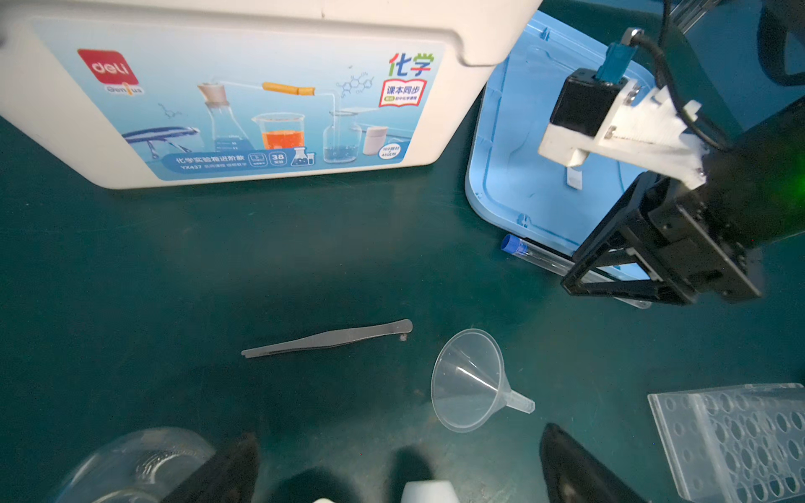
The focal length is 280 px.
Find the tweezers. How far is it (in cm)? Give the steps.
Pixel: (326, 338)
Edges: (241, 353), (412, 326)
Size in the image = sqrt((412 - 241)^2 + (353 - 326)^2) = 173 px
True size: about 12.1 cm
Depth = focal length * true size / size in the image = 280 * 12.1 / 173 = 19.6 cm
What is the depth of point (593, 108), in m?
0.17
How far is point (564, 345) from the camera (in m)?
0.25
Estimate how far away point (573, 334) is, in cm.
25.4
